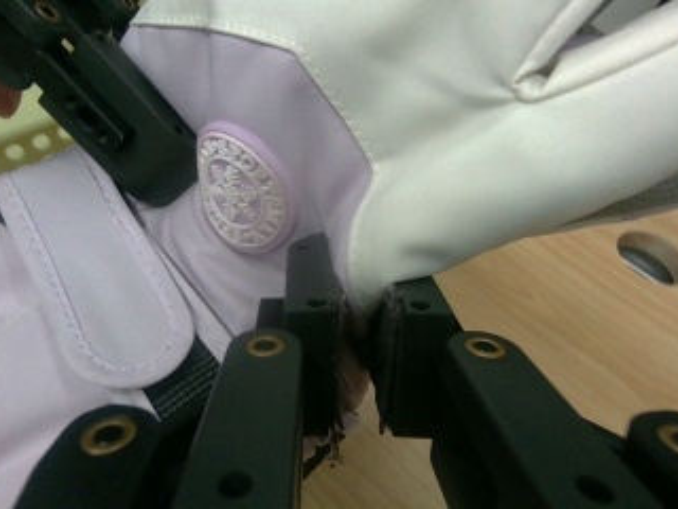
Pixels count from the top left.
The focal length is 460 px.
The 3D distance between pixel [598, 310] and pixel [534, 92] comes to 28.4 cm.
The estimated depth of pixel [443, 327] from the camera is 7.8 cm.
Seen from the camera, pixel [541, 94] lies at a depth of 7.4 cm.
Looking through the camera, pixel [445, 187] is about 7.8 cm away.
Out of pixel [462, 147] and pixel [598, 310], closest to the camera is pixel [462, 147].
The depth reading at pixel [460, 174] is 7.7 cm.
